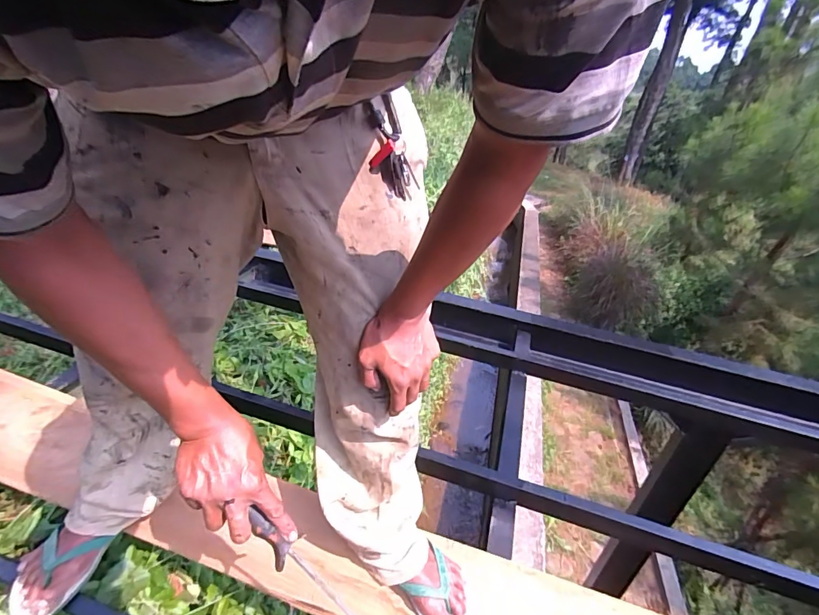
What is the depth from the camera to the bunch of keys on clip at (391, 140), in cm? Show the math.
Opposite edges: (372, 99), (403, 199)
True span across the line of sight ≈ 12.9 cm
Span in the image = √((403 − 372)² + (199 − 99)²) = 105 px
Focal length ≈ 420 px
Depth = focal length × true span ÷ span in the image = 420 × 12.9 ÷ 105 = 51.6 cm
